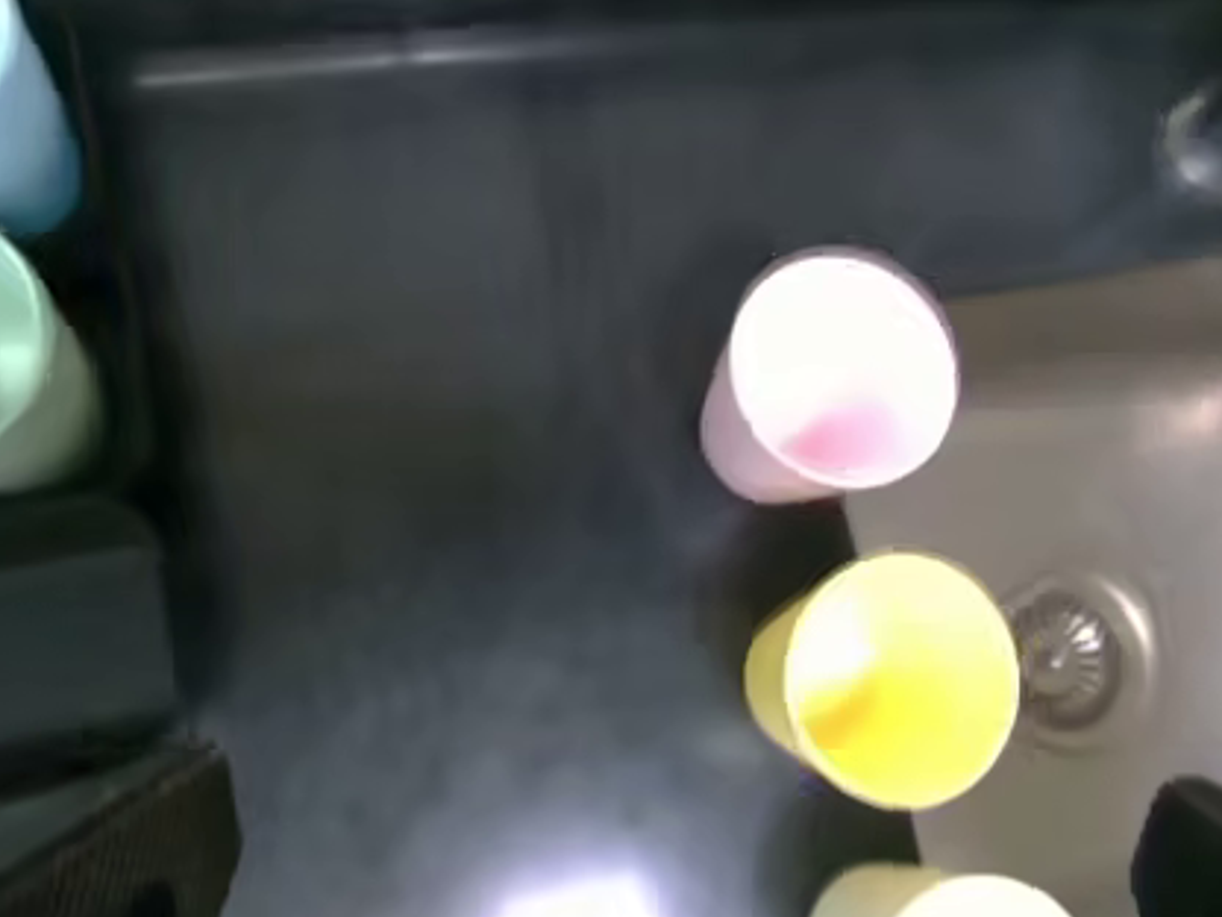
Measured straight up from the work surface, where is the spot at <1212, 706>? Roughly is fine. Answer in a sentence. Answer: It's 0.00 meters up.
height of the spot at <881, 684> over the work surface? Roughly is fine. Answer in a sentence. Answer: Its height is 0.03 meters.
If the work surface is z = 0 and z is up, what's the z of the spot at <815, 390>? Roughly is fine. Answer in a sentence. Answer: It's 0.02 meters up.
